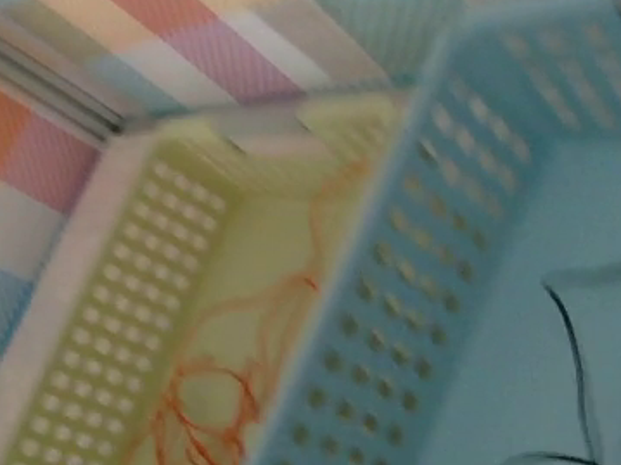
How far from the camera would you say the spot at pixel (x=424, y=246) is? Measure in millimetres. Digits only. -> 280
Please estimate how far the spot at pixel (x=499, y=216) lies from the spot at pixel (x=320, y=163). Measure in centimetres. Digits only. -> 9.9
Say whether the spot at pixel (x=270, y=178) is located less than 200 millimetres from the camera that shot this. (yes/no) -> No.
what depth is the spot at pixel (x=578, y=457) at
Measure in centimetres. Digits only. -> 25.2
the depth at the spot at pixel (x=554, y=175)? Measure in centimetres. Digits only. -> 31.2
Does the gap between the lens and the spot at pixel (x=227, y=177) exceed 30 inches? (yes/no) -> No.
